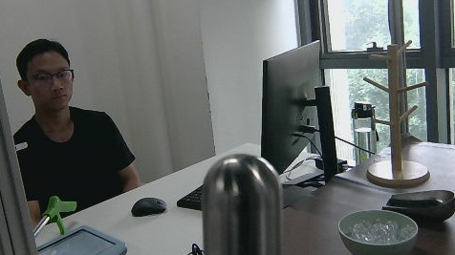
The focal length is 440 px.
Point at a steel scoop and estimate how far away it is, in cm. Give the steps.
Location: (437, 204)
Endpoints: (446, 190), (446, 218)
Size in pixels = 218 − 190 = 28 px
True size ≈ 5.8 cm
Depth = focal length × true size / size in pixels = 440 × 5.8 / 28 = 91.1 cm
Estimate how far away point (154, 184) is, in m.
1.595
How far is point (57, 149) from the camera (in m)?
1.647
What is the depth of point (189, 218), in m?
1.286
